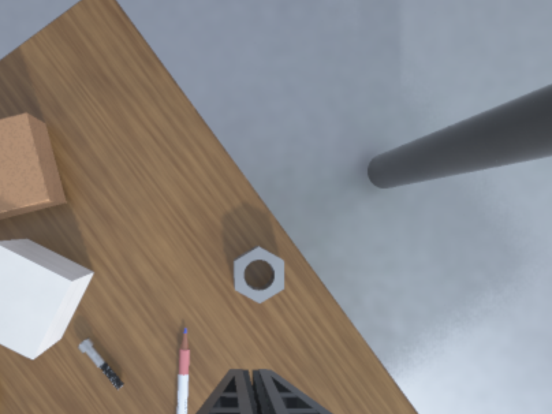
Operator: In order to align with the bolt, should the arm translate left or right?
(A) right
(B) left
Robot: (B) left
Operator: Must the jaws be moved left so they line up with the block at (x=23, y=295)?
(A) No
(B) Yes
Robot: (B) Yes
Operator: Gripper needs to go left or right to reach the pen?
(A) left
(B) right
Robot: (A) left
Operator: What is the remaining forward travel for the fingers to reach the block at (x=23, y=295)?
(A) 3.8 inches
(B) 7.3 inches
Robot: (B) 7.3 inches
